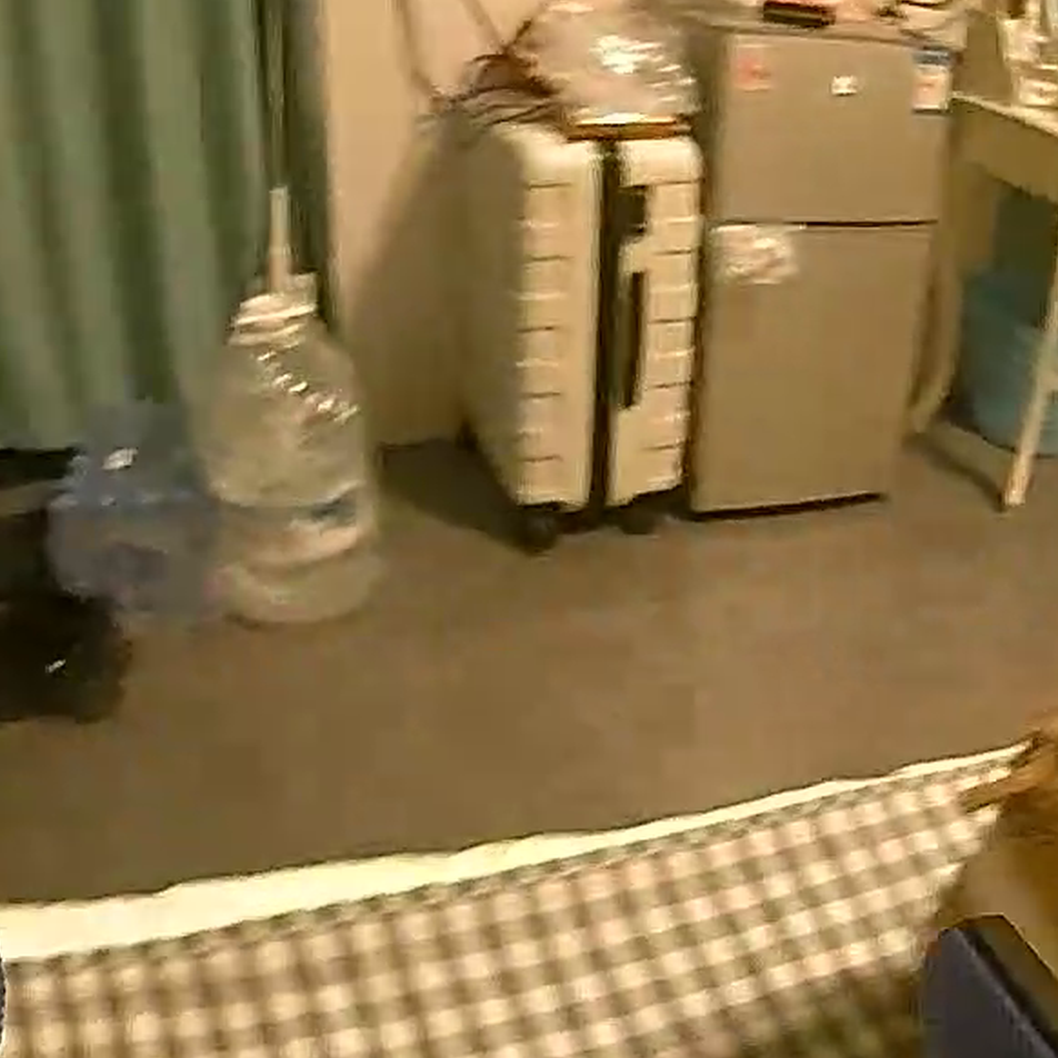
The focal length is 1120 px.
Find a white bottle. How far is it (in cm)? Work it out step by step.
Location: (284, 451)
Endpoints: (206, 414), (360, 400)
Size in the image = sqrt((360 - 206)^2 + (414 - 400)^2) = 155 px
Actual size ≈ 20.5 cm
Depth = focal length * actual size / size in the image = 1120 * 20.5 / 155 = 148.1 cm
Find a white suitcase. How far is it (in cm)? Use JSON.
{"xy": [577, 229], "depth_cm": 145.2}
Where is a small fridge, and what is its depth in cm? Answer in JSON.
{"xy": [820, 124], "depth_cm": 144.0}
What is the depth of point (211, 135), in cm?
171.5
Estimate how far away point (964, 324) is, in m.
1.952
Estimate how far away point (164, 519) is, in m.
1.483
